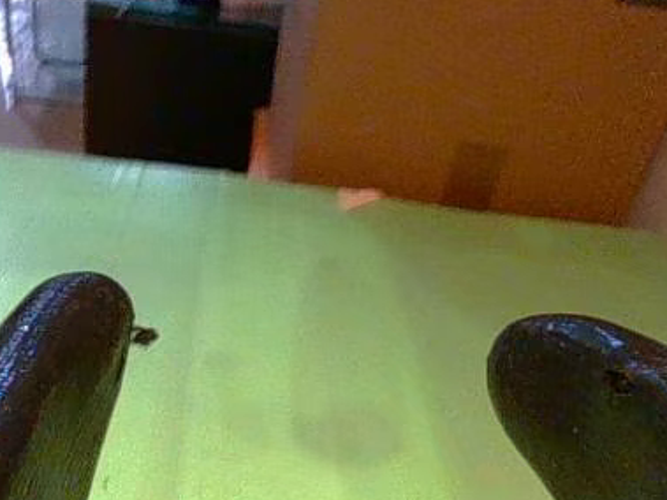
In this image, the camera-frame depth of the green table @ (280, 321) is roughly 422 mm.
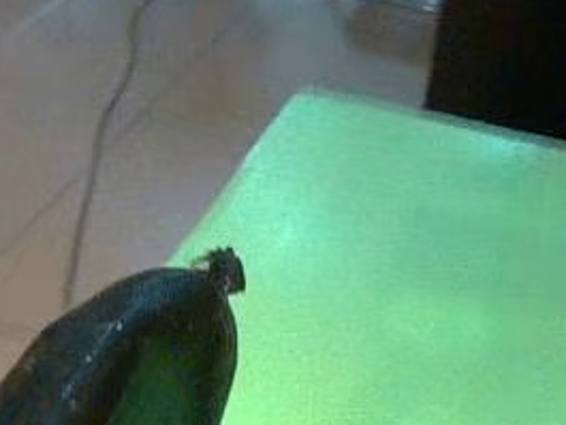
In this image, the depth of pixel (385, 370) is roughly 371 mm.
